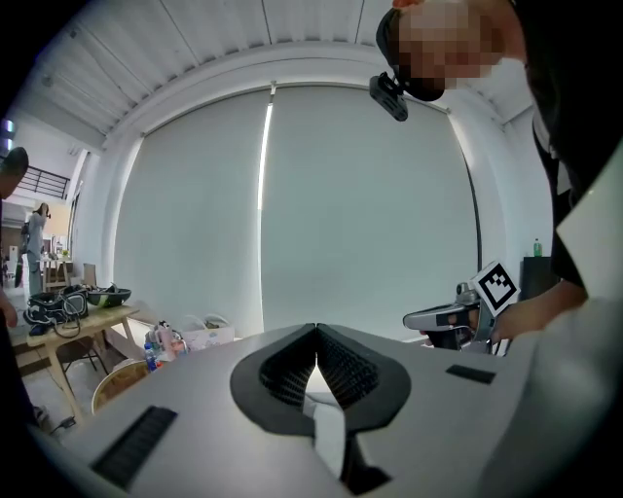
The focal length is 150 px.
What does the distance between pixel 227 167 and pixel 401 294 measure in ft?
4.74

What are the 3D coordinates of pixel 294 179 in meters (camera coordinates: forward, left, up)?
(0.850, 0.109, 0.427)

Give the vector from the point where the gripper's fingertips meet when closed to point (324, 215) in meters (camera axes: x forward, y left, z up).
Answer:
(0.728, -0.064, 0.248)

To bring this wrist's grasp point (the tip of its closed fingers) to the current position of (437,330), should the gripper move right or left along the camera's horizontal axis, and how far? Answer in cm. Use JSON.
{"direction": "right", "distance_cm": 17.7}

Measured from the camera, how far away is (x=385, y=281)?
0.82m

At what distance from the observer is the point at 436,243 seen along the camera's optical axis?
32.36 inches

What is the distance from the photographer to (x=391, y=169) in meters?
0.84

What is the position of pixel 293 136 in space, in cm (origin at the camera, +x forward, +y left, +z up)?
(86.2, 12.9, 77.2)

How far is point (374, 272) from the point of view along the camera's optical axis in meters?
0.82

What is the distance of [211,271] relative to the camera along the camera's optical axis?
86.0 cm

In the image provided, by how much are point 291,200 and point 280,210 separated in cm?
8.6

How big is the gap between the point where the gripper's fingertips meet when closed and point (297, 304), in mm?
771

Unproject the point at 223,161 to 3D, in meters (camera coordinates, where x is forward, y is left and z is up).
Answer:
(0.878, 0.643, 0.630)

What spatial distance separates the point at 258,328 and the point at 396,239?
3.393 feet

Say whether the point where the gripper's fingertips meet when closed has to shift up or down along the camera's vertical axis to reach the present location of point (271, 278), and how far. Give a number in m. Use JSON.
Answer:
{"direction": "down", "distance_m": 0.122}

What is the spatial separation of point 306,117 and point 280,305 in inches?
51.83

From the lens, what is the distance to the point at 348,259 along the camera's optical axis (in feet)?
2.72

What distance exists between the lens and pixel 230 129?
2.905 feet

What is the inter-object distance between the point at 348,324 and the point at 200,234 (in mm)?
1136

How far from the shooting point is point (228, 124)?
88.8 cm

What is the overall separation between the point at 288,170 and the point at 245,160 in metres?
0.33

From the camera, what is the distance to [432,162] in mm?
838
